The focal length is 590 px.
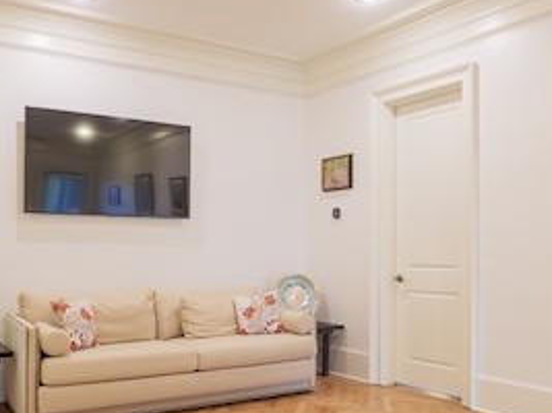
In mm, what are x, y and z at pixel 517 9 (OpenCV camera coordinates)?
(1517, -1238, 3983)

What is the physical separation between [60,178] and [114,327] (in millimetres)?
1160

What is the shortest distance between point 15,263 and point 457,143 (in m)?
3.31

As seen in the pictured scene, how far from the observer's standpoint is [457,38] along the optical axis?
4.34 m

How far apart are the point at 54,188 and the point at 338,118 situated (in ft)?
8.11

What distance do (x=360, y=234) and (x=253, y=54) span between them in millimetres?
1827

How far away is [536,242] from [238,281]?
7.87 ft

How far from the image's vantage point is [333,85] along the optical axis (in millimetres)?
5315

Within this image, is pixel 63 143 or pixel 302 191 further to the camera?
pixel 302 191

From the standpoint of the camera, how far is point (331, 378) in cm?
493

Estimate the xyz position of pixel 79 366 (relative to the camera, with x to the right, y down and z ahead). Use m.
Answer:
(-1.18, 0.96, 3.37)

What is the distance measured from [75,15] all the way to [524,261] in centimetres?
353

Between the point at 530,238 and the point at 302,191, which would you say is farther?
the point at 302,191

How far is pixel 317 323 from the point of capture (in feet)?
16.4

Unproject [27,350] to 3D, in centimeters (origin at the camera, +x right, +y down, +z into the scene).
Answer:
(-147, 85, 331)

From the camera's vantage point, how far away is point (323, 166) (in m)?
5.34

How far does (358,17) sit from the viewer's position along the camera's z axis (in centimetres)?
456

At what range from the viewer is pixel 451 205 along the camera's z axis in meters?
4.41

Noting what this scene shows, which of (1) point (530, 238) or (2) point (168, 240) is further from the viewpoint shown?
(2) point (168, 240)

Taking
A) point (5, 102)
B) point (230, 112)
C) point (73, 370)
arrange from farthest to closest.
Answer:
point (230, 112), point (5, 102), point (73, 370)

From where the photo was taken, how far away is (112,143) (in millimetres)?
4473

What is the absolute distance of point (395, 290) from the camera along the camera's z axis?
4.78 m

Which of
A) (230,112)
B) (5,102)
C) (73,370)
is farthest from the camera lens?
(230,112)
